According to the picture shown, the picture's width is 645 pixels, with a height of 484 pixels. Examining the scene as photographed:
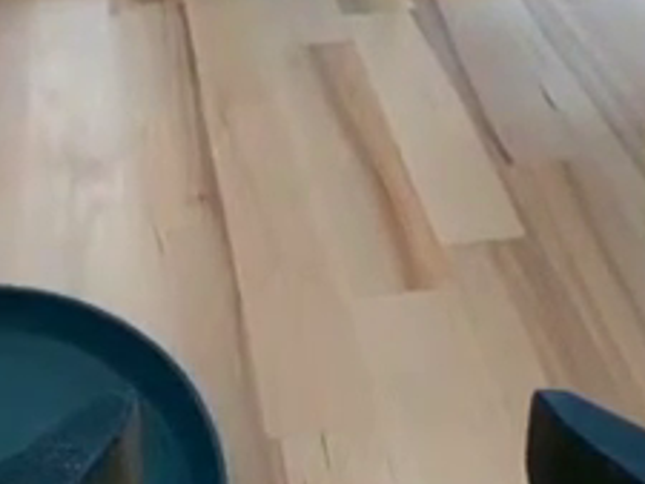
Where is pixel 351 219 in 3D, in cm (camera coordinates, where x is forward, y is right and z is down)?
(43.7, 1.2, -1.0)

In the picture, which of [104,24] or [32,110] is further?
[104,24]

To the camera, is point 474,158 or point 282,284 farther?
point 474,158

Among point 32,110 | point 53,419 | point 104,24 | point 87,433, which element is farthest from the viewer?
point 104,24

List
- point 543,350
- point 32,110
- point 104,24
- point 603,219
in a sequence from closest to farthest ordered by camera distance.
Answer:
point 543,350, point 603,219, point 32,110, point 104,24

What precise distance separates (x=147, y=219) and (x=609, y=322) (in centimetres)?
20.8

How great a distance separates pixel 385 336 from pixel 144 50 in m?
0.250

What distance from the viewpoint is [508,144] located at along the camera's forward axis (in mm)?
483

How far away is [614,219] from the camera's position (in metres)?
0.444

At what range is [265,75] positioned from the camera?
521 millimetres

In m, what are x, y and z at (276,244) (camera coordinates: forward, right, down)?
(0.422, -0.021, 0.001)

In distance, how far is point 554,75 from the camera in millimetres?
531

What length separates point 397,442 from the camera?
1.137ft

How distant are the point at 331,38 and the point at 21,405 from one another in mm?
302

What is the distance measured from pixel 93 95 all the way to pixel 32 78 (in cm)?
3.9

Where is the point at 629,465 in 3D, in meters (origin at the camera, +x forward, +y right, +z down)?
(0.086, 0.028, 0.020)

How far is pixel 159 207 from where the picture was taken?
43.7 cm

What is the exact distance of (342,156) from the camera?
0.472 meters

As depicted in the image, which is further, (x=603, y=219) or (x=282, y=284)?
(x=603, y=219)

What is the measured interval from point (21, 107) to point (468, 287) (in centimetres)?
25.5

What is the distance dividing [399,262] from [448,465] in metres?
0.106

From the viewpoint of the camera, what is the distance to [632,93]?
0.522m

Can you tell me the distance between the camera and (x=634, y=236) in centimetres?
43.6
